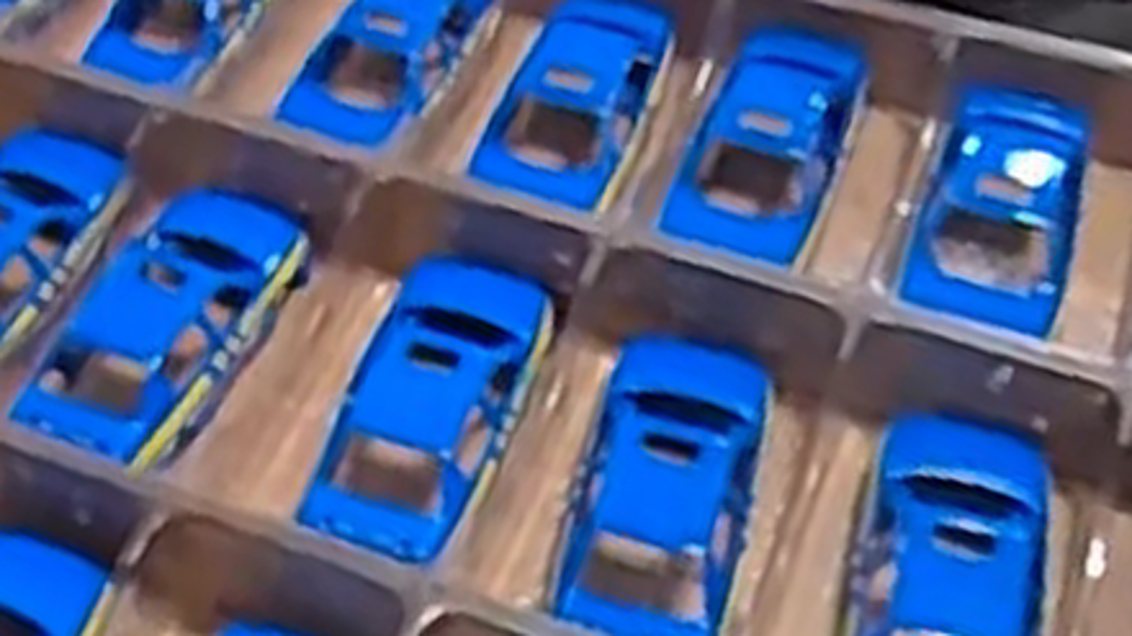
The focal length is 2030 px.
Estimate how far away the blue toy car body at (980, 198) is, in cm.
67.1
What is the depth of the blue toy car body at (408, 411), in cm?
61.8
